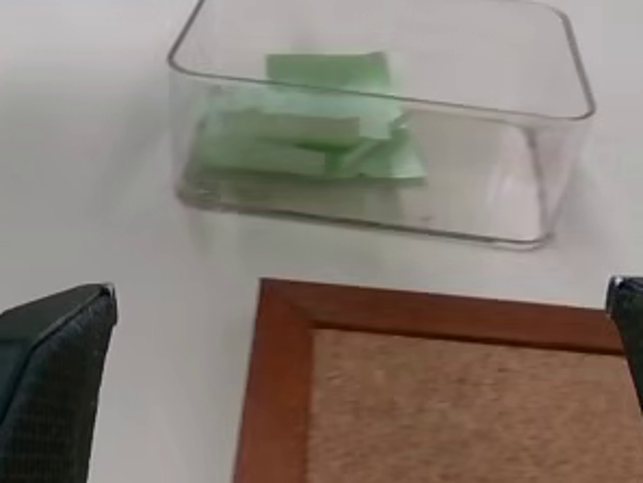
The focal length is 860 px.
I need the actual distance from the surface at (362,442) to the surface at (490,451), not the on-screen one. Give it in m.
0.035 m.

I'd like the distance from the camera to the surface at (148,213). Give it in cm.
33.1 cm.

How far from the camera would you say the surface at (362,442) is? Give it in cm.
23.8 cm.

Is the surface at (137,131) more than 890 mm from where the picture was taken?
No.

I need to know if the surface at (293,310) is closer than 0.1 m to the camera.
No.

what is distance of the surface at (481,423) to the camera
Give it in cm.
24.7 cm.

